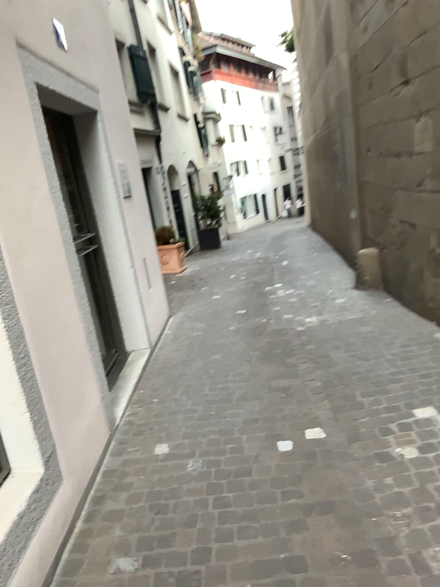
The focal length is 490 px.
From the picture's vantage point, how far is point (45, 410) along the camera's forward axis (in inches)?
83.8

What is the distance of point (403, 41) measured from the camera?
403 cm

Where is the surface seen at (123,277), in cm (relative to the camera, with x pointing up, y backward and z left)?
(12, -424, 84)

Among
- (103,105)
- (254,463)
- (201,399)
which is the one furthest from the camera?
(103,105)

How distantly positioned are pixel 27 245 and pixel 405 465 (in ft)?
6.68

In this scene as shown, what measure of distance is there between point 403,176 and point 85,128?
2.78 m

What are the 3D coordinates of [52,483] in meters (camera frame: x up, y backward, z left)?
(-0.82, -2.09, 0.72)

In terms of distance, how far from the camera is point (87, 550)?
2.07m

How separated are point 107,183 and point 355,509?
3133mm

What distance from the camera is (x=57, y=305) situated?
8.00ft

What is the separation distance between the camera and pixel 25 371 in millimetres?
2018

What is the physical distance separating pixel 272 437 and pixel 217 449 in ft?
1.04

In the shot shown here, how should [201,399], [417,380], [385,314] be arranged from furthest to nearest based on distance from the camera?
[385,314]
[201,399]
[417,380]

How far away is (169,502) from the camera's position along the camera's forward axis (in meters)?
2.30

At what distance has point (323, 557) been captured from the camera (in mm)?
1879

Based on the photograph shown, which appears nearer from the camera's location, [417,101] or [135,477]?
[135,477]

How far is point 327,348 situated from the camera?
3975mm

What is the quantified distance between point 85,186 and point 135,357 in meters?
1.51

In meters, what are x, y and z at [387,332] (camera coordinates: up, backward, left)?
(-0.34, -4.08, -1.39)

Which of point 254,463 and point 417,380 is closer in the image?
point 254,463

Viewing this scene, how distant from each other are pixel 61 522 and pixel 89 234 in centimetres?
255

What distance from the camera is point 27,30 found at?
2637 mm

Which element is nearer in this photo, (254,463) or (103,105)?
(254,463)
